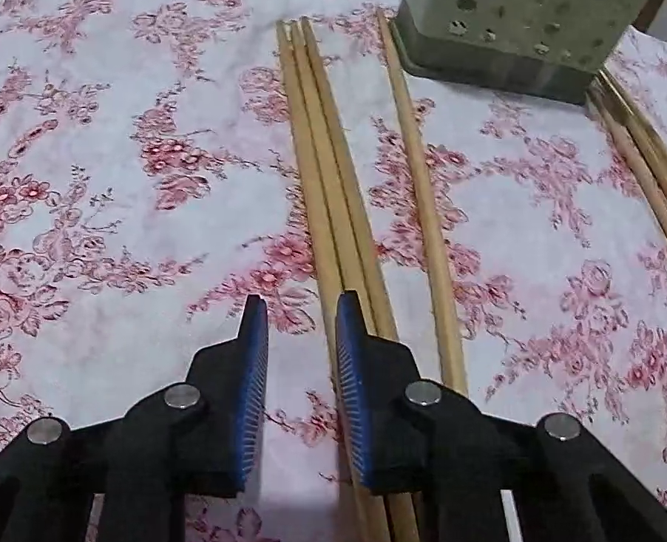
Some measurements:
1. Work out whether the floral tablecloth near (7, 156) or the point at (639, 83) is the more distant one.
the point at (639, 83)
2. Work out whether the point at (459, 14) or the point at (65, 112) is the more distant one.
the point at (459, 14)
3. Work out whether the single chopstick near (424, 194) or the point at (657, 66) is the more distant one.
the point at (657, 66)
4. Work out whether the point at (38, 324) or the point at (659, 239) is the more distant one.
the point at (659, 239)
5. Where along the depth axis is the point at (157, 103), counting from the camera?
172 millimeters
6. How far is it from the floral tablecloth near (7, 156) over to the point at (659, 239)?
306 millimeters
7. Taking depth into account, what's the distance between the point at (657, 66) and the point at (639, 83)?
86 millimeters
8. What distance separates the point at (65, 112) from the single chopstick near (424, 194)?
152 millimeters
